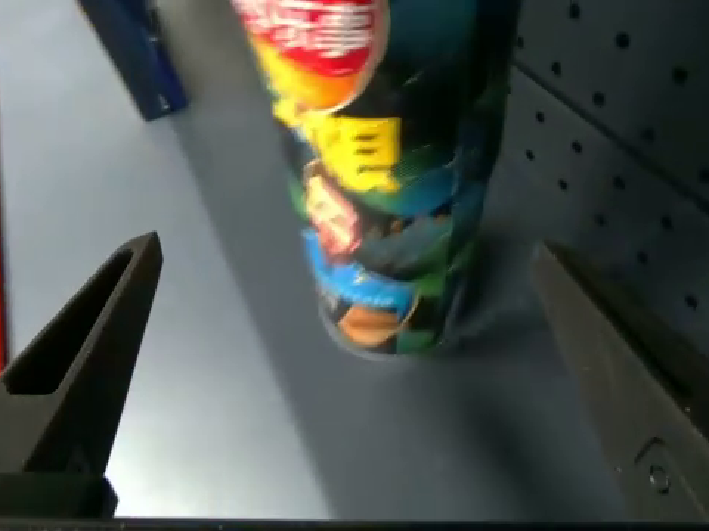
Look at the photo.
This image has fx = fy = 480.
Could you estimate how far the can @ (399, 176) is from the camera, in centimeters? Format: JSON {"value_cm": 12.8}
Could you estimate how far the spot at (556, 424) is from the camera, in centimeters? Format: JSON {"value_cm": 20.6}
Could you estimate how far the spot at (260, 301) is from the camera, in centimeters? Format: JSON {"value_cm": 24.8}
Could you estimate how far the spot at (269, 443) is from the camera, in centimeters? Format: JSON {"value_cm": 20.9}
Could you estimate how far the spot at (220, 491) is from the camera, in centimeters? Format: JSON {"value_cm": 19.9}
